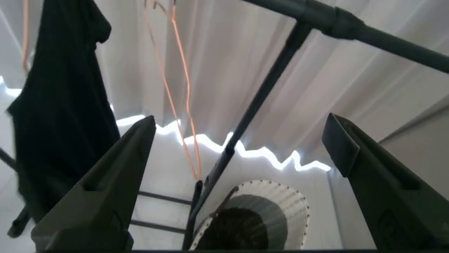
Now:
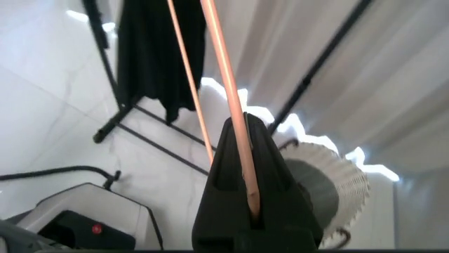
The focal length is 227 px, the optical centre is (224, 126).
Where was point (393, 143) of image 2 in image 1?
[319, 143]
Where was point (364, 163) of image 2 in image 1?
[301, 163]
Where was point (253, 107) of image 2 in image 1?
[191, 137]
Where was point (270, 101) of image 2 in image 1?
[206, 128]
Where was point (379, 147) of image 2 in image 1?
[311, 147]
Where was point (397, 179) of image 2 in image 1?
[329, 168]
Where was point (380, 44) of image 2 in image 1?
[288, 71]
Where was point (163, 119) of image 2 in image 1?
hidden
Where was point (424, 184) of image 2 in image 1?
hidden
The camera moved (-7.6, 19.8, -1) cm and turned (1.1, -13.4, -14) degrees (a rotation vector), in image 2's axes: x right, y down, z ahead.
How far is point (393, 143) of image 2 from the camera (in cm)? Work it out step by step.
In image 1: (319, 143)
Lens distortion: small
Corrected for the turn = (319, 143) rotated by (-1.1, 13.4, 14) degrees = (380, 183)
Shift in y = 183 - 143 = 40 px
Pixels from centre = 183 - 126 = 57 px
Depth = (focal length * move down - pixels from centre * move ahead) / shift = (227 * 19.8 - 57 * (-1)) / 40 = (4494.6 - (-57)) / 40 = 4551.6 / 40 = 113.8 cm
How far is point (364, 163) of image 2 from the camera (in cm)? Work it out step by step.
In image 1: (301, 163)
Lens distortion: small
Corrected for the turn = (301, 163) rotated by (-1.1, 13.4, 14) degrees = (353, 198)
Shift in y = 198 - 163 = 35 px
Pixels from centre = 198 - 126 = 72 px
Depth = (focal length * move down - pixels from centre * move ahead) / shift = (227 * 19.8 - 72 * (-1)) / 35 = (4494.6 - (-72)) / 35 = 4566.6 / 35 = 130.5 cm
